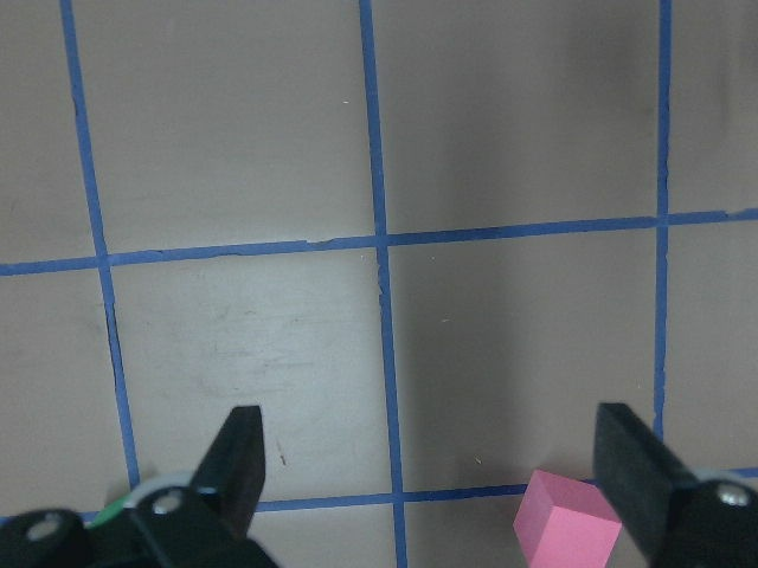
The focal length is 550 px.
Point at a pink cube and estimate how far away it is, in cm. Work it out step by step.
Pixel: (567, 521)
Endpoints: (517, 513), (616, 541)
Size in pixels = √((616 - 517)² + (541 - 513)²) = 103 px
Actual size ≈ 8.5 cm
Depth = focal length × actual size / size in pixels = 550 × 8.5 / 103 = 45.4 cm
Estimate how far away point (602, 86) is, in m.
0.45
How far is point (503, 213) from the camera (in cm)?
46.8
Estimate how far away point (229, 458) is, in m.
0.12
